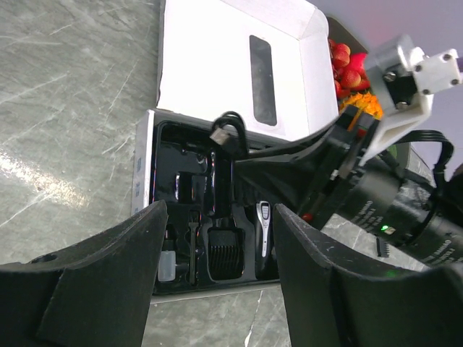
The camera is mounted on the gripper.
(1) Need to know: does aligning with the box at <251, 58> require a leftward move of the jaws?
(a) Yes (b) No
Solution: b
(2) How far forward along the tool axis does the box at <251, 58> sit relative to the gripper's fingertips?
(a) 1.718 m (b) 0.332 m (c) 0.993 m (d) 0.574 m
Solution: b
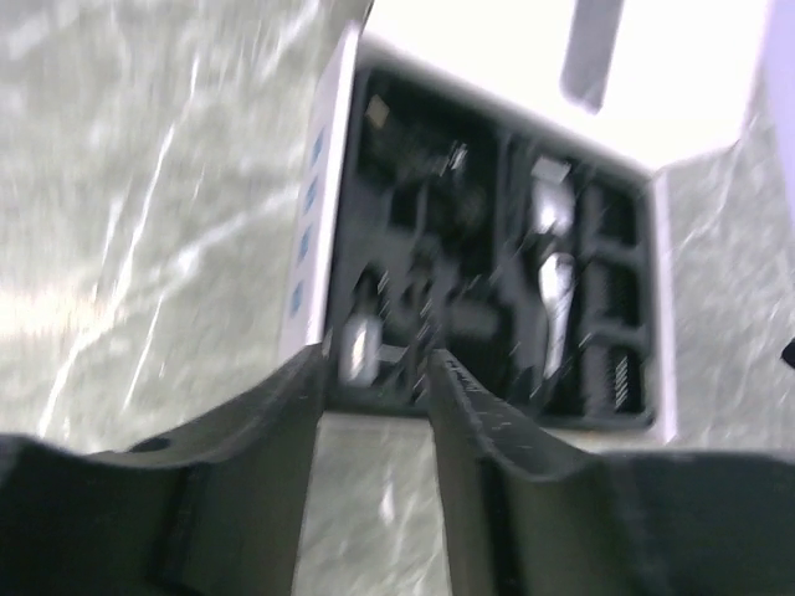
(3) Need to know: does aligning with the black moulded plastic insert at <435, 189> require a leftward move of the jaws?
(a) No (b) Yes
Solution: a
(4) How far forward along the tool axis does the white box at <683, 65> sit relative to the gripper's fingertips?
(a) 0.291 m (b) 0.676 m (c) 0.444 m
Solution: a
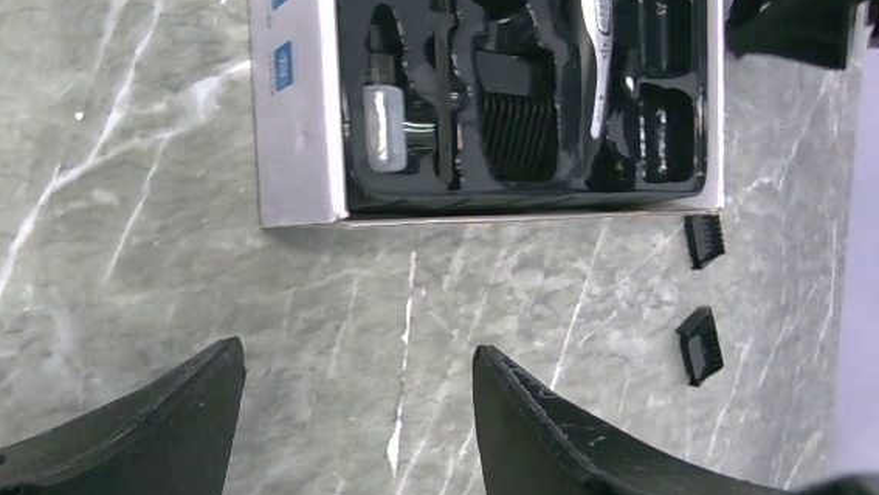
(5) Need to know: does aligning with the box at <298, 6> require a leftward move of the jaws?
(a) Yes (b) No
Solution: a
(6) How far forward along the tool axis does the box at <298, 6> sit relative to the gripper's fingertips?
(a) 0.252 m (b) 0.124 m (c) 1.028 m (d) 0.508 m
Solution: b
